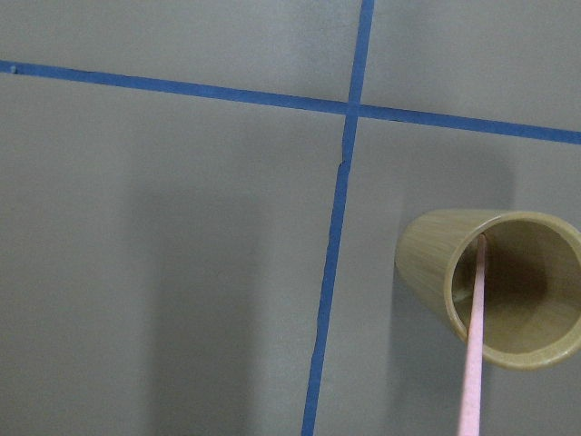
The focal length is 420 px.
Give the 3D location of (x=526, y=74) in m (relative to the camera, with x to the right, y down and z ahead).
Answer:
(0.188, -0.114, 0.336)

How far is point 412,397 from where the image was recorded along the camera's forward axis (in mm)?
347

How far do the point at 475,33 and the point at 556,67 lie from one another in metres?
0.071

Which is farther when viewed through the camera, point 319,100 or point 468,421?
point 319,100

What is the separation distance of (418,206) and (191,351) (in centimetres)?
22.3

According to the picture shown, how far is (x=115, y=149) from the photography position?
350 millimetres

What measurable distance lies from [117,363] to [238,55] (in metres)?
0.277

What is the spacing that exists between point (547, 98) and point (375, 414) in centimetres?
29.3

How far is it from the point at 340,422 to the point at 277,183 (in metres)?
0.207

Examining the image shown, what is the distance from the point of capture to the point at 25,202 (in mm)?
354

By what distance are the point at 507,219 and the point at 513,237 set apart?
0.256 ft

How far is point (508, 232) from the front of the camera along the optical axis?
28.1 centimetres

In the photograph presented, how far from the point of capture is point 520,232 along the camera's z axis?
0.863ft

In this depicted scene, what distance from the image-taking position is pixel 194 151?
0.348 metres

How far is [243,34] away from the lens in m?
0.344

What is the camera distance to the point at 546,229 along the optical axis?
0.740ft

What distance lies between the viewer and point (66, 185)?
1.156 feet

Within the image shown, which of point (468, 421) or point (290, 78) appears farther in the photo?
point (290, 78)

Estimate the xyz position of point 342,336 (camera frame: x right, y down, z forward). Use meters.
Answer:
(0.042, 0.099, 0.348)

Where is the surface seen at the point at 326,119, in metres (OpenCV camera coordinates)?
(0.028, -0.079, 0.343)

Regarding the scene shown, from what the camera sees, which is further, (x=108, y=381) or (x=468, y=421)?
(x=108, y=381)
